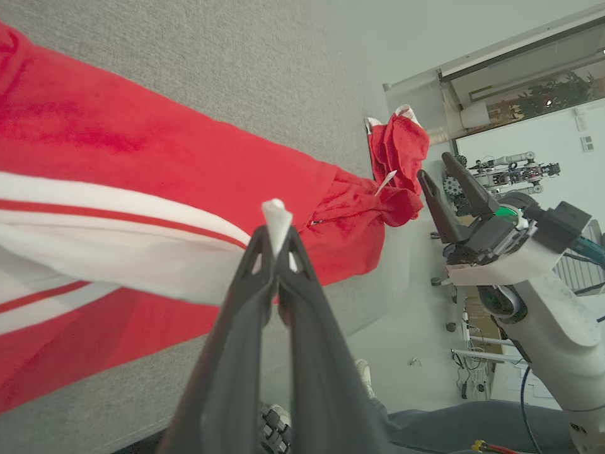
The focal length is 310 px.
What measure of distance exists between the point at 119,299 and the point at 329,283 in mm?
210

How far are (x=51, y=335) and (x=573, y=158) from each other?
3.979 meters

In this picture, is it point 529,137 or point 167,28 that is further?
point 529,137

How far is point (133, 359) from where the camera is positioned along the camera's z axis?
0.157 m

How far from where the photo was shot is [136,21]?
0.164m

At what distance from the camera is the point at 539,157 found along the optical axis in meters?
3.168

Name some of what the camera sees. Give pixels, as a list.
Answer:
- red garment (128,145)

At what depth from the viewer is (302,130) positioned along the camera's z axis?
30.6 cm

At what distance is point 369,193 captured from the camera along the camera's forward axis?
0.373 m

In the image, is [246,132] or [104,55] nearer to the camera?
[104,55]

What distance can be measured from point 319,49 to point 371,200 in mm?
196

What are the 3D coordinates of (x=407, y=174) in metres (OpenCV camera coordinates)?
(0.161, -0.082, 0.492)

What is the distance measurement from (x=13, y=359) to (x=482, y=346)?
327.3 cm

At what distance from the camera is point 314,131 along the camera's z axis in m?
0.329

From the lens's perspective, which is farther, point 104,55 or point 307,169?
point 307,169

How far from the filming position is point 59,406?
5.26 inches

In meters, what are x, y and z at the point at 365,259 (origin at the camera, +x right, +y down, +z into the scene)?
(0.075, 0.038, 0.377)

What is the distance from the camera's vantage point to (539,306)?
0.332m
